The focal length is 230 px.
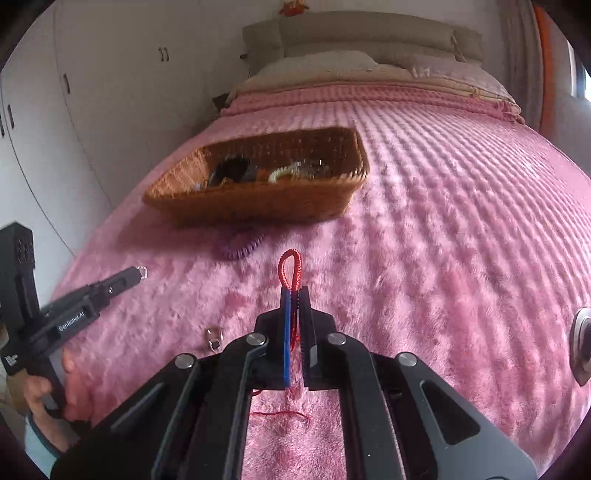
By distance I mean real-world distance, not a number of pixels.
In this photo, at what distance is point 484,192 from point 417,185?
115mm

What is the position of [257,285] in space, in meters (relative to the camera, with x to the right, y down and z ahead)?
(-0.034, 0.041, 0.201)

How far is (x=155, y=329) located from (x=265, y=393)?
0.124 m

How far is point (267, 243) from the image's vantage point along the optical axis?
0.239m

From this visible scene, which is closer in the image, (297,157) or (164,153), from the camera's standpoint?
(297,157)

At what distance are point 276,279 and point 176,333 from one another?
0.107 metres

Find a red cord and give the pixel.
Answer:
(289,268)

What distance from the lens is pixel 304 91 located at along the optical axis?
0.881 m

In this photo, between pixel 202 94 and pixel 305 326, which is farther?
pixel 202 94

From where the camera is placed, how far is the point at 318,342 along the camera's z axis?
79 mm

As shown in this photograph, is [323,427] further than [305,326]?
Yes

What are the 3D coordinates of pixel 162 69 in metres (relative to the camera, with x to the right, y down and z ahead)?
(-0.934, -1.197, 1.058)

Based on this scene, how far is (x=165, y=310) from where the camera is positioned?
192mm

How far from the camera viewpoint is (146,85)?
0.977 m

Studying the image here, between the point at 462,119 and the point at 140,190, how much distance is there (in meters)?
0.995

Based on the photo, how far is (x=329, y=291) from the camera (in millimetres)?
185

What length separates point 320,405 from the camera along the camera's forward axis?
0.120 m

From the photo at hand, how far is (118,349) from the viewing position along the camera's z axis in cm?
16.1
